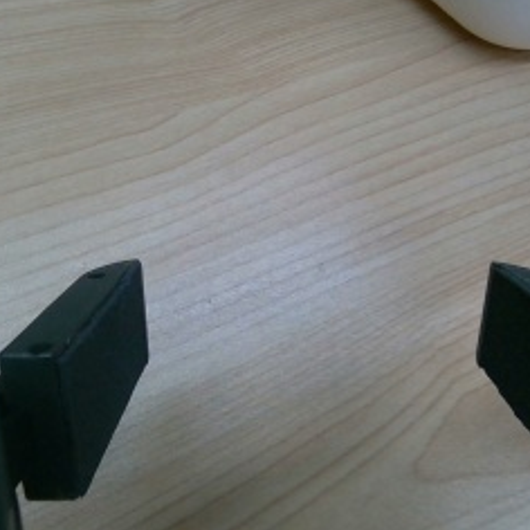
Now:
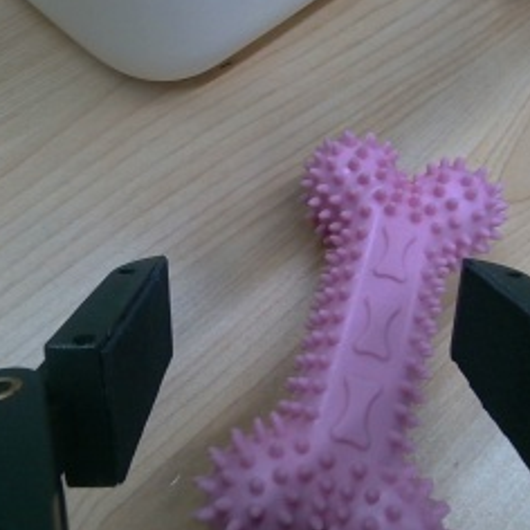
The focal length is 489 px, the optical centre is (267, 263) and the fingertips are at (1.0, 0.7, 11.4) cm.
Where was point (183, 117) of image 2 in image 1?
[514, 83]
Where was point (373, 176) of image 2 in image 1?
out of view
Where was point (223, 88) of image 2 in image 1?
out of view
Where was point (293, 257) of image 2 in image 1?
out of view
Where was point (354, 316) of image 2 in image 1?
out of view
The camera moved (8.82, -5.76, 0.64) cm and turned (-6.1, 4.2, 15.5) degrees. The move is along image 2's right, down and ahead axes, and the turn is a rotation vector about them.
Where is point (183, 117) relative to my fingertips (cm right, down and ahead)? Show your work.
Same point in image 1: (514, 83)
Lens distortion: small
Corrected for the turn = (514, 83) rotated by (6.1, -4.2, -15.5) degrees = (418, -29)
Shift in x = 418 - 183 = 235 px
Pixels from centre = 418 - 267 = 151 px
Depth = (focal length * move right - pixels from centre * move ahead) / shift = (489 * 8.82 - 151 * 0.64) / 235 = (4312.98 - 96.64) / 235 = 4216.34 / 235 = 17.9 cm
Right of the camera = (x - centre x) * depth / focal length = (183 - 267) * 17.9 / 489 = -3.1 cm
Down from the camera = (y - centre y) * depth / focal length = (117 - 263) * 17.9 / 489 = -5.3 cm
Offset = (right, down, depth) - fingertips = (-3.1, -5.3, 17.9) - (1.0, 0.7, 11.4) = (-4.1, -6.0, 6.5) cm
Would closing now pinch that exact spot? no
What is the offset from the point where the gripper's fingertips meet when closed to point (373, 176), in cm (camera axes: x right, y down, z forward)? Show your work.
Same point in image 1: out of view, so can't triangulate
Depth ≈ 13.3 cm
Right of the camera = (x - centre x) * depth / focal length = (373 - 267) * 13.3 / 489 = 2.9 cm
Down from the camera = (y - centre y) * depth / focal length = (176 - 263) * 13.3 / 489 = -2.4 cm
Offset = (right, down, depth) - fingertips = (2.9, -2.4, 13.3) - (1.0, 0.7, 11.4) = (1.9, -3.1, 1.9) cm
Would closing now pinch that exact spot? no
